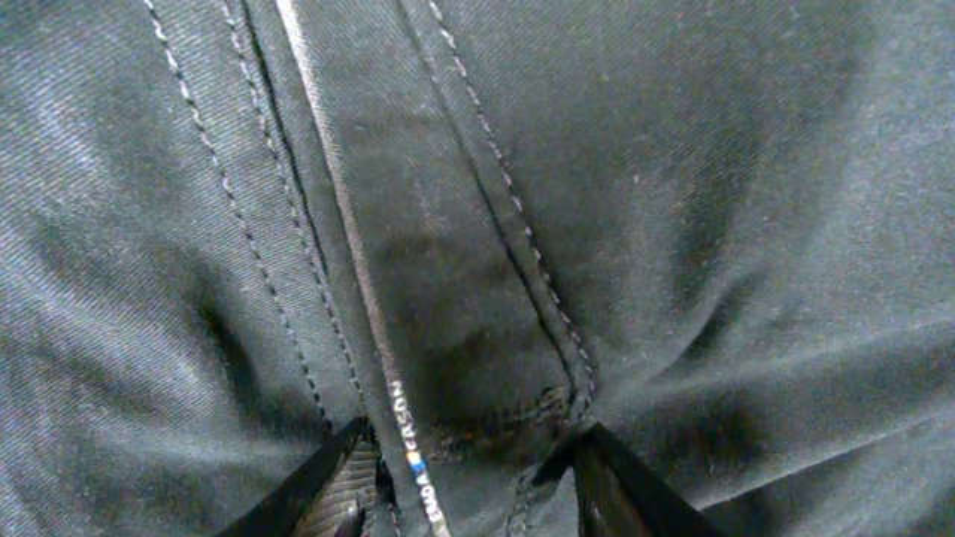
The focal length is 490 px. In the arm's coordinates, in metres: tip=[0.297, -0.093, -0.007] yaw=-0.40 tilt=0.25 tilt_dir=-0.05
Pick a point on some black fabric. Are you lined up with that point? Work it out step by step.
Black fabric: at (599, 194)
Spot straight below the gripper: (464, 414)
Offset right in the picture ≈ 0.029 m
Offset up in the picture ≈ 0.045 m
Picture right, in the arm's axes = (cos(yaw), sin(yaw)) = (cos(-0.40), sin(-0.40)) = (0.921, -0.389)
Picture up, in the arm's axes = (-sin(yaw), cos(yaw)) = (0.389, 0.921)
Move = offset right · picture right + offset up · picture up = 0.029 · (0.921, -0.389) + 0.045 · (0.389, 0.921) = (0.044, 0.030) m
Goal = tip + move = (0.297, -0.093) + (0.044, 0.030) = (0.341, -0.063) m
Distance to move = √(0.044² + 0.030²) = 0.053 m
Lined up (within 0.02 m)? 0.053 ≥ 0.02, so no
